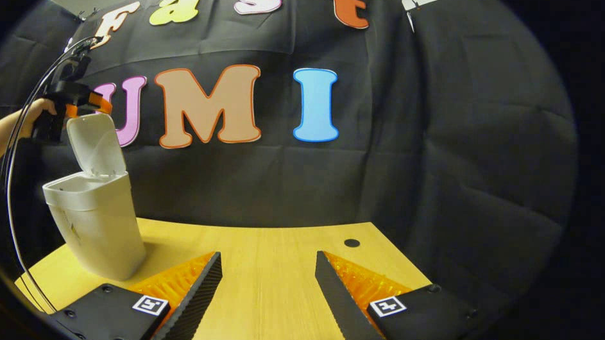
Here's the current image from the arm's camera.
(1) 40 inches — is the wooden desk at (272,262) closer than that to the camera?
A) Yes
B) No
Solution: A
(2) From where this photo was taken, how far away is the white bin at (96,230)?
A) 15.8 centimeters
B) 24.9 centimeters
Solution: B
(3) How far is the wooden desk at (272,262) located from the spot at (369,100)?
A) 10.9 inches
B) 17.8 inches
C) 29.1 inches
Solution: C
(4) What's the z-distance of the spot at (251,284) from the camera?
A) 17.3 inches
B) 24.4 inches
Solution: A
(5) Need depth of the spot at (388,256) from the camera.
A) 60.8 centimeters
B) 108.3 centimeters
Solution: A
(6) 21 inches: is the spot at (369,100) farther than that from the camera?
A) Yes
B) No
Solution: A
